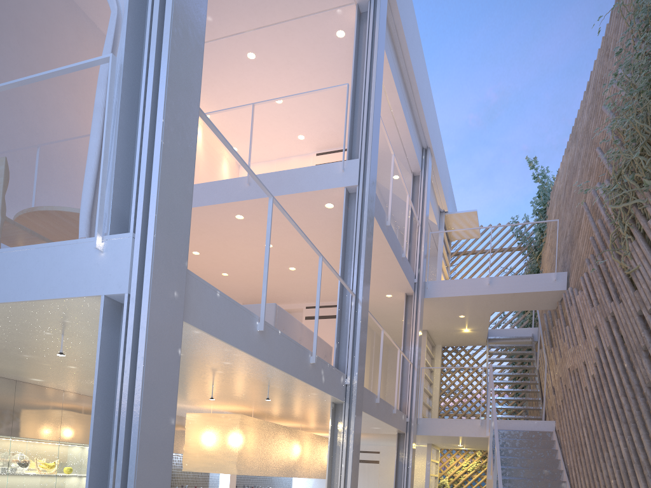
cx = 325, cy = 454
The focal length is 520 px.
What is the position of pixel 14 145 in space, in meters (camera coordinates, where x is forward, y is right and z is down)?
(3.03, -1.80, -1.78)

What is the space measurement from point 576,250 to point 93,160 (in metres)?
4.04

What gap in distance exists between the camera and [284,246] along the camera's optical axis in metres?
4.11

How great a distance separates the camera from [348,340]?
314 centimetres

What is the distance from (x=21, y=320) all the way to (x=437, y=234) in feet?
18.1

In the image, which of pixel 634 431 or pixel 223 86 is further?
pixel 223 86

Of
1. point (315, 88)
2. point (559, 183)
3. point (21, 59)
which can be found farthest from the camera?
point (559, 183)

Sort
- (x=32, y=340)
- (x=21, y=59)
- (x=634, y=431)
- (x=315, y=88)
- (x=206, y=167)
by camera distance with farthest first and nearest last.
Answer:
(x=206, y=167) > (x=315, y=88) > (x=21, y=59) > (x=634, y=431) > (x=32, y=340)

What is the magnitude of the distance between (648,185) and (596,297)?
110 centimetres

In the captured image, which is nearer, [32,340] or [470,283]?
[32,340]

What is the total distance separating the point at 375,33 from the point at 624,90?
1.51 m

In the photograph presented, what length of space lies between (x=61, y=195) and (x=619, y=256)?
350cm

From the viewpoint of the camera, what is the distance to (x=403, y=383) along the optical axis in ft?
16.3

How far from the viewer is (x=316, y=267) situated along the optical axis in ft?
14.7

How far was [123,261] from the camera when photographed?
1.39 metres

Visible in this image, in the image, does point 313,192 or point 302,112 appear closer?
point 313,192

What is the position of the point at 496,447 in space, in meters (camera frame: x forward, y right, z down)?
(3.47, 1.14, -0.04)

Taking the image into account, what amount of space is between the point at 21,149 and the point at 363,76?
2.02 m

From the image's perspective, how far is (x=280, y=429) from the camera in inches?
164

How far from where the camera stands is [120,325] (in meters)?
1.47

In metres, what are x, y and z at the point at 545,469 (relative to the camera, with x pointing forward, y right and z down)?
(4.06, 1.71, 0.12)

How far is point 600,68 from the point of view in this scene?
3.93 metres

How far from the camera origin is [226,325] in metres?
1.85
